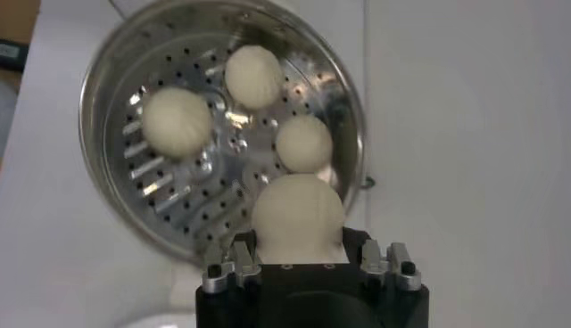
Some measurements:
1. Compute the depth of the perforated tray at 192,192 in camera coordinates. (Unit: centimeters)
34.0 centimeters.
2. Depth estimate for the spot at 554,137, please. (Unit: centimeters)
76.7 centimeters.
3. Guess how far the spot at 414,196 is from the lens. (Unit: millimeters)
608 millimeters.
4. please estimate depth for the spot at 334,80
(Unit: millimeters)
369 millimeters.
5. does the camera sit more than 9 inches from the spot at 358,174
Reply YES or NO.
YES.
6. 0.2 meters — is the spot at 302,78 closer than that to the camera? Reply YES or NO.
NO.
